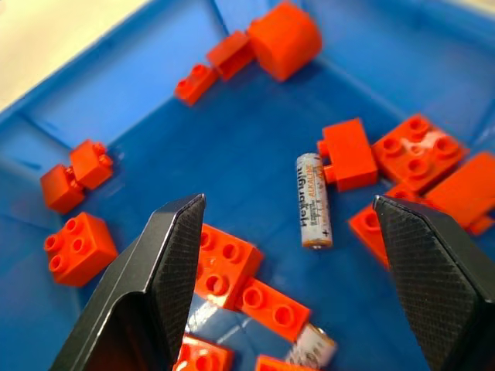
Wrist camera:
- the battery located at (313, 200) overall length (centimeters): 5.0
- width (the battery located at (313, 200)) (centimeters): 1.4
- the orange brick located at (275, 311) span across (centimeters): 1.5
- the orange brick located at (275, 311) overall length (centimeters): 3.0
